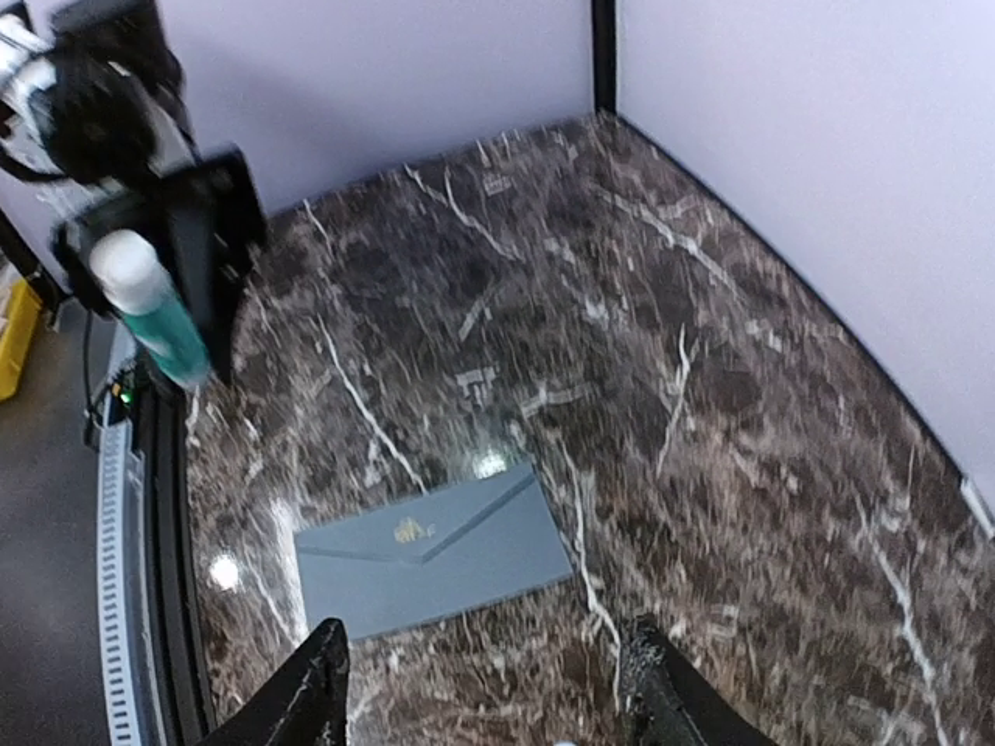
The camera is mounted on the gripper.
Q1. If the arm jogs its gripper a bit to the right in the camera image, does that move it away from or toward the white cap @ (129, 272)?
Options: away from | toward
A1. away from

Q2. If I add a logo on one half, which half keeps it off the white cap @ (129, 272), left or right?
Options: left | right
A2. right

